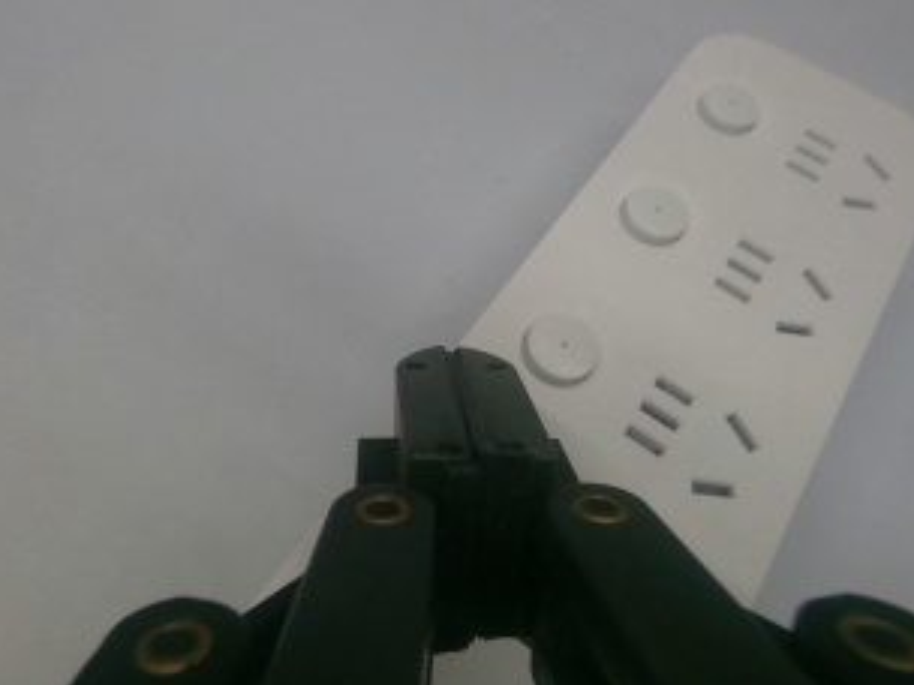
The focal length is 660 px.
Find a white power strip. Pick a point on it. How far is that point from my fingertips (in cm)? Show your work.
Where the fingertips would meet: pixel (429, 398), depth: about 11.2 cm
White power strip: pixel (680, 319), depth: about 14.0 cm
Forward = object depth - fingertip depth = 14.0 - 11.2 = 2.8 cm
Right of the fingertips: about 5.6 cm
Down from the fingertips: about -1.5 cm
Total distance = sqrt(forward^2 + right^2 + down^2) = sqrt(2.8^2 + 5.6^2 + (-1.5)^2) = 6.4 cm
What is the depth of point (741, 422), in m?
0.130
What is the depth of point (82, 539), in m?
0.141
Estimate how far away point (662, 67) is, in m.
0.222
